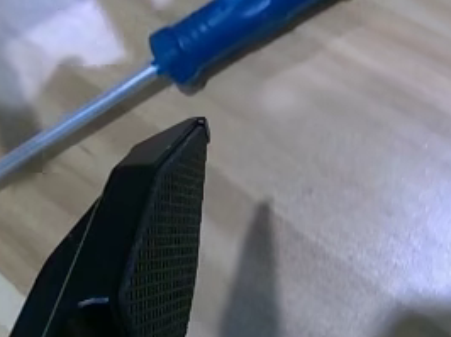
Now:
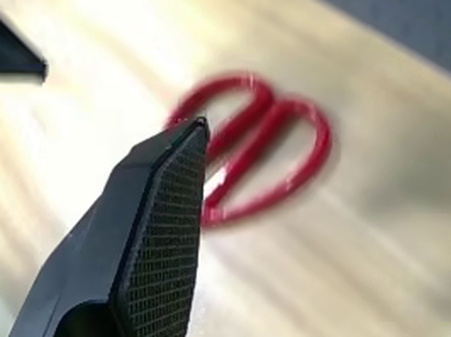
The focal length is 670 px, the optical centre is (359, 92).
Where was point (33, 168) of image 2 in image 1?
out of view
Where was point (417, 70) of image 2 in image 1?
out of view
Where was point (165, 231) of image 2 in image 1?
on the gripper
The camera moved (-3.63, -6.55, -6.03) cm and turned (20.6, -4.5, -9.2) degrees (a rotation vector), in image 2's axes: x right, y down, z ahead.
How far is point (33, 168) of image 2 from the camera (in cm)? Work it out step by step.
Match in image 1: out of view, so can't triangulate
Depth ~ 33.6 cm
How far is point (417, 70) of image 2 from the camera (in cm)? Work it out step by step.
Match in image 1: out of view, so can't triangulate
Depth ~ 35.7 cm
